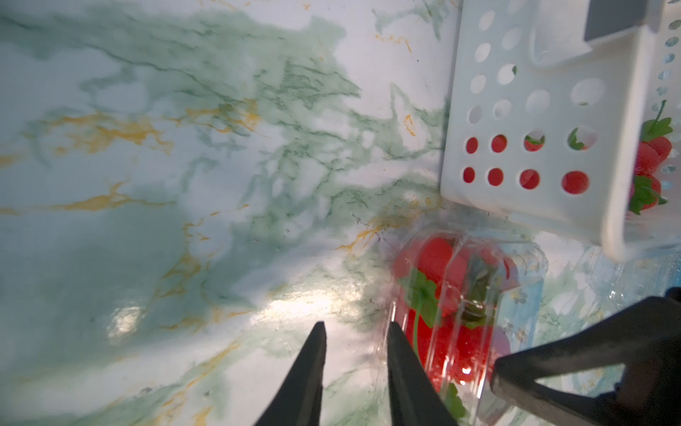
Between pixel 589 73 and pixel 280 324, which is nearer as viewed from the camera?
pixel 589 73

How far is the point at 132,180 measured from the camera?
86 millimetres

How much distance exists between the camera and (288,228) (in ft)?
0.37

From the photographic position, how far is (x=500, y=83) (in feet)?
0.37

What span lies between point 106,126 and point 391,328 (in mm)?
120

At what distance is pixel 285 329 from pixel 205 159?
84 mm

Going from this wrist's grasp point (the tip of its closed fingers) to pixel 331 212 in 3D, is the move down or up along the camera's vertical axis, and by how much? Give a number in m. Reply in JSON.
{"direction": "up", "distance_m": 0.045}

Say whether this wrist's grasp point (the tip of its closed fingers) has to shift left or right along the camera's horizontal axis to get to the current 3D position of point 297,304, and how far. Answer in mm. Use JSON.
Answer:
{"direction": "left", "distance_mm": 27}

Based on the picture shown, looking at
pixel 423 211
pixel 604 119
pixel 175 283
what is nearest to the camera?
pixel 604 119

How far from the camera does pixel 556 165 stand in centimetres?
9.0

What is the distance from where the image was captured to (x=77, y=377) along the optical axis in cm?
8.7

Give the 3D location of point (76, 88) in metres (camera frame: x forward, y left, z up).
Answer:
(0.077, 0.088, 0.034)

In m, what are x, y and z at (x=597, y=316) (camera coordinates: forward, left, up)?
(0.310, -0.321, -0.141)

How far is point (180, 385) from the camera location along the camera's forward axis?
10.2 centimetres

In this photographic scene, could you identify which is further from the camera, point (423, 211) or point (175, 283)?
point (423, 211)

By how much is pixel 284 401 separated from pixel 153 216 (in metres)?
0.08

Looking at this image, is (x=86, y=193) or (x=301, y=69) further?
(x=301, y=69)

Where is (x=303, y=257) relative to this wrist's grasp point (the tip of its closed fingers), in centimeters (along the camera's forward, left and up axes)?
(2.4, 2.3, 2.4)

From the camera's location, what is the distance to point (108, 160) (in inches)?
3.24

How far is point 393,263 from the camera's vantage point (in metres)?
0.14

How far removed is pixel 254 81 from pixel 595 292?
42.6 cm

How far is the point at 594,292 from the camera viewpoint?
0.961 ft

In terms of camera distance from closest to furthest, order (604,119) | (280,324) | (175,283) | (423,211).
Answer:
(604,119) → (175,283) → (280,324) → (423,211)

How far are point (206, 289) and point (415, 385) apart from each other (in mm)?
88

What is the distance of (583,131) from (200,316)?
0.540 feet

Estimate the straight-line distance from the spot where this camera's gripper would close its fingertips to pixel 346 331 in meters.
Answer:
0.05

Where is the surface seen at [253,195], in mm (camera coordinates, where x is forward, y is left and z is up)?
(105, 43, 3)
